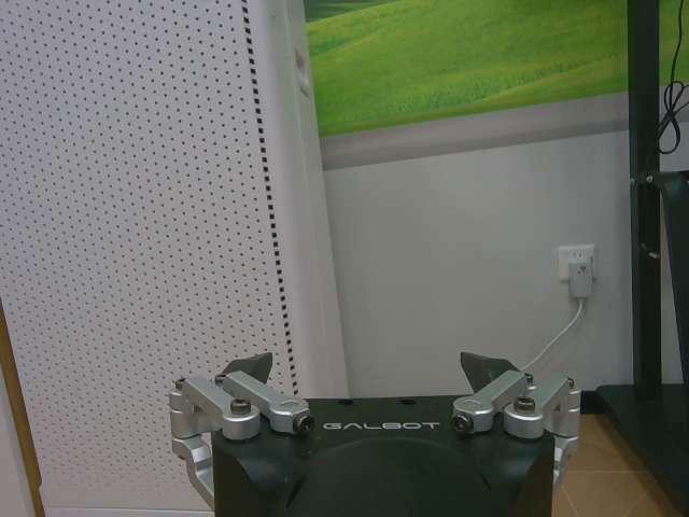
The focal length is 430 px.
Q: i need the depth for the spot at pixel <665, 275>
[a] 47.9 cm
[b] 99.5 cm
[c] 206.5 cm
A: [b] 99.5 cm
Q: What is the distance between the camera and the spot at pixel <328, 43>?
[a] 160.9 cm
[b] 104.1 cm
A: [b] 104.1 cm
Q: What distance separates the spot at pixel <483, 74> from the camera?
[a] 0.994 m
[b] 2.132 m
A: [a] 0.994 m
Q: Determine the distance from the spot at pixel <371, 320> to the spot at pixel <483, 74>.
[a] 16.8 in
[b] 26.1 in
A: [b] 26.1 in
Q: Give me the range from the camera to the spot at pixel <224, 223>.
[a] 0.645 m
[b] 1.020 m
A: [a] 0.645 m
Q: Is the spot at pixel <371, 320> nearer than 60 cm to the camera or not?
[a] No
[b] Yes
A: [a] No
